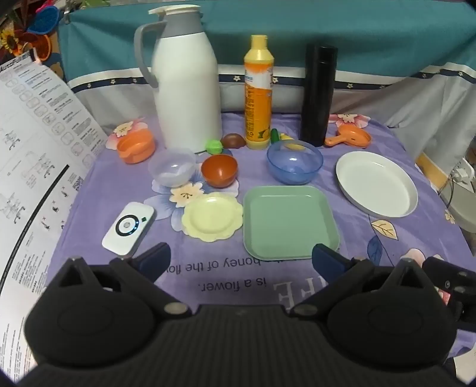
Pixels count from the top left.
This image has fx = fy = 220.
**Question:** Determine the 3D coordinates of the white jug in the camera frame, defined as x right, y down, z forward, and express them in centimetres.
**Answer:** (-10.5, -20.5, 35.9)

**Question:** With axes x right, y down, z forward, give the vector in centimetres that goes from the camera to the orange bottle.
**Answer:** (3.3, -23.1, 34.0)

